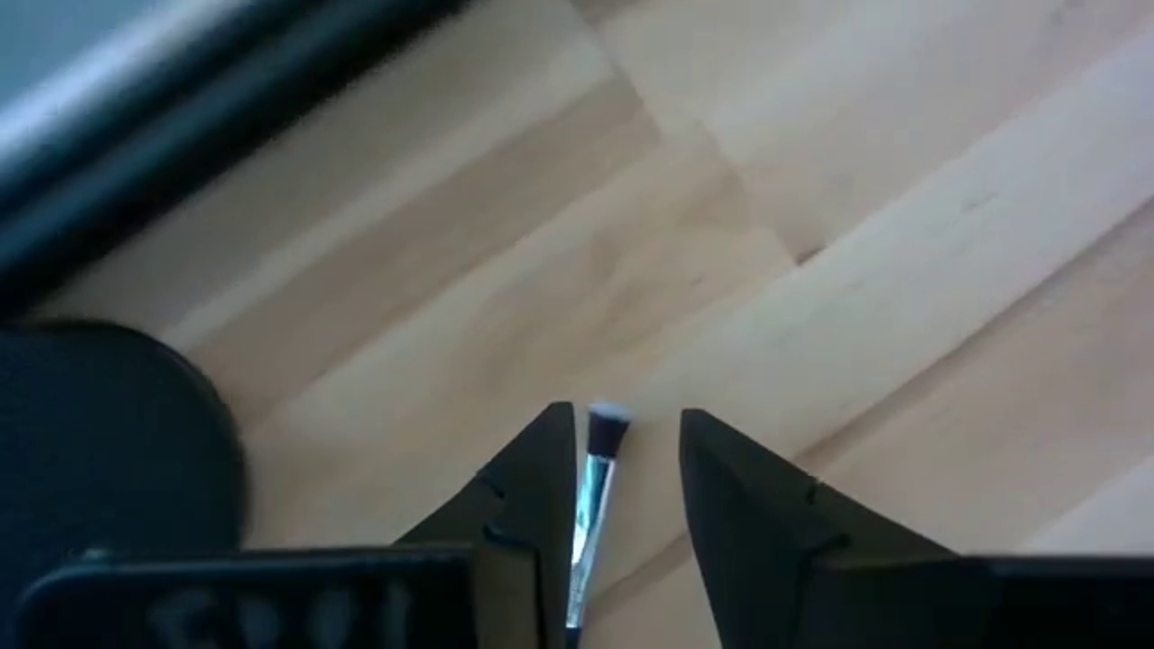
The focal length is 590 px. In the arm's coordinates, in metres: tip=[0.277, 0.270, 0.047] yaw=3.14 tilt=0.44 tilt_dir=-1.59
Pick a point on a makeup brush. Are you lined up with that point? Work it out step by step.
Makeup brush: pixel (599, 473)
Spot straight below the gripper: (624, 422)
Gap right in the picture ≈ -0.006 m
Gap up in the picture ≈ -0.012 m
Picture right, in the arm's axes = (cos(yaw), sin(yaw)) = (cos(3.14), sin(3.14)) = (-1.000, 0.002)
Picture up, in the arm's axes = (-sin(yaw), cos(yaw)) = (-0.002, -1.000)
Move = gap right × picture right + gap up × picture up = -0.006 × (-1.000, 0.002) + (-0.012) × (-0.002, -1.000) = (0.006, 0.012) m
New position = tip + move = (0.277, 0.270) + (0.006, 0.012) = (0.283, 0.282) m
Length of the move = √(0.006² + 0.012²) = 0.013 m
Lined up (within 0.02 m)? 0.013 < 0.02, so yes
